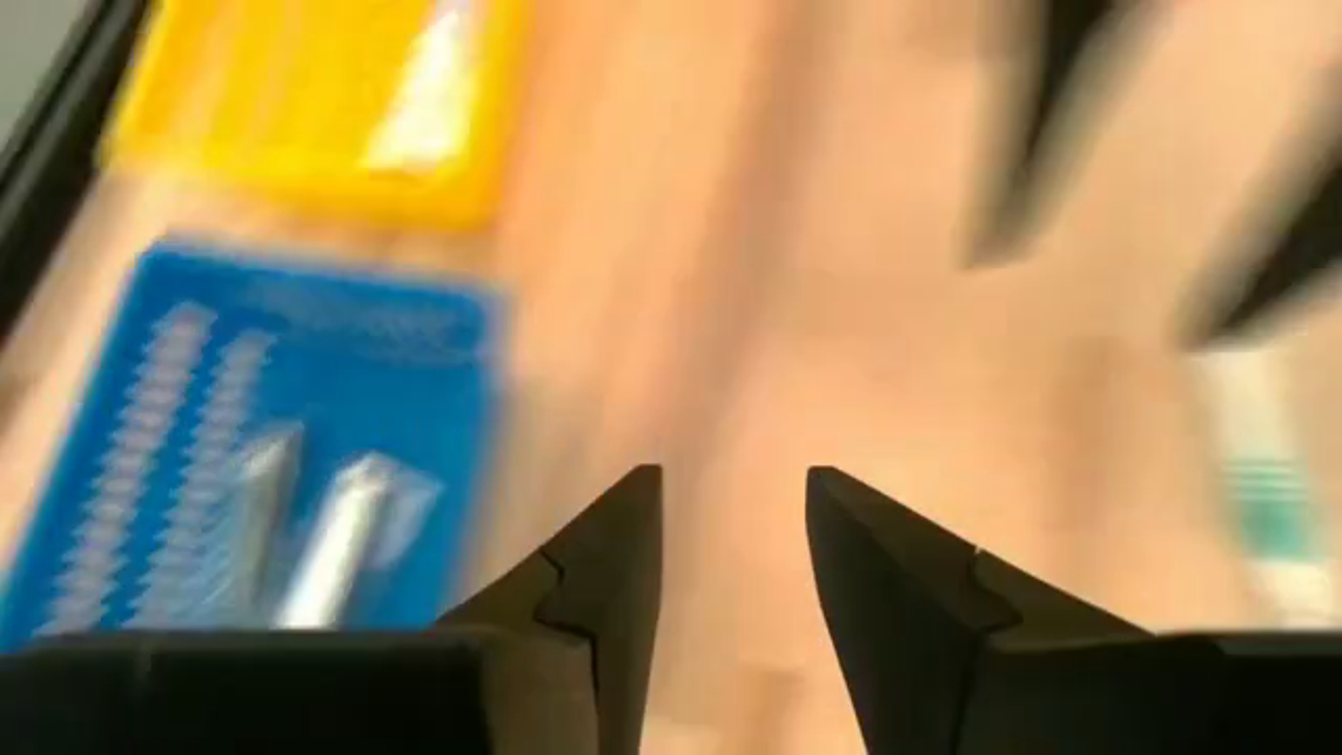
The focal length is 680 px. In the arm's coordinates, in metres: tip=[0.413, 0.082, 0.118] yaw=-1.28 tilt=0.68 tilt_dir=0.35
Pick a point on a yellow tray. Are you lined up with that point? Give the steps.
Yellow tray: at (332, 103)
Spot straight below the gripper: (728, 560)
Gap right in the picture ≈ -0.147 m
Gap up in the picture ≈ 0.168 m
Picture right, in the arm's axes = (cos(yaw), sin(yaw)) = (cos(-1.28), sin(-1.28)) = (0.287, -0.958)
Picture up, in the arm's axes = (-sin(yaw), cos(yaw)) = (0.958, 0.287)
Move = gap right × picture right + gap up × picture up = -0.147 × (0.287, -0.958) + 0.168 × (0.958, 0.287) = (0.119, 0.189) m
New position = tip + move = (0.413, 0.082) + (0.119, 0.189) = (0.532, 0.271) m
Distance to move = √(0.119² + 0.189²) = 0.223 m
Lined up (within 0.02 m)? 0.223 ≥ 0.02, so no
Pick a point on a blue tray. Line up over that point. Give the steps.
Blue tray: at (254, 344)
Spot straight below the gripper: (728, 560)
Gap right in the picture ≈ -0.163 m
Gap up in the picture ≈ 0.073 m
Picture right, in the arm's axes = (cos(yaw), sin(yaw)) = (cos(-1.28), sin(-1.28)) = (0.287, -0.958)
Picture up, in the arm's axes = (-sin(yaw), cos(yaw)) = (0.958, 0.287)
Move = gap right × picture right + gap up × picture up = -0.163 × (0.287, -0.958) + 0.073 × (0.958, 0.287) = (0.023, 0.177) m
New position = tip + move = (0.413, 0.082) + (0.023, 0.177) = (0.436, 0.259) m
Distance to move = √(0.023² + 0.177²) = 0.178 m
Lined up before the move (within 0.02 m)? 0.178 ≥ 0.02, so no
